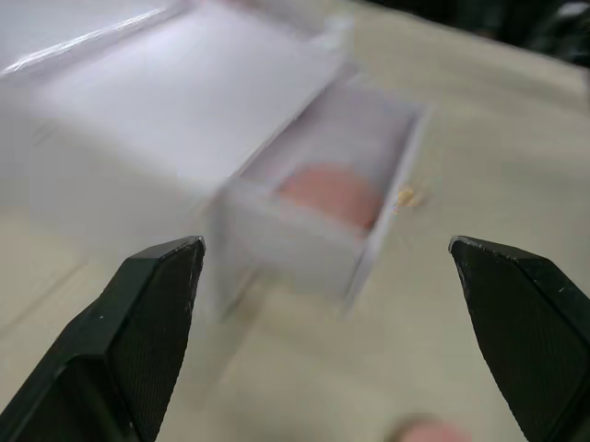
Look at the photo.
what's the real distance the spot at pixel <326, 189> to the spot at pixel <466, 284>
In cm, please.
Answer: 13 cm
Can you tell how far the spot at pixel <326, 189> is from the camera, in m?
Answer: 0.22 m
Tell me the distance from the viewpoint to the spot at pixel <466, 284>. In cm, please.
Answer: 9 cm
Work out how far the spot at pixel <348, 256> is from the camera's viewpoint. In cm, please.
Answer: 17 cm
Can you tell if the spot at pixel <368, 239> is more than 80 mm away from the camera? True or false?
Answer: true
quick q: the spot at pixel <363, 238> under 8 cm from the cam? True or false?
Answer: false
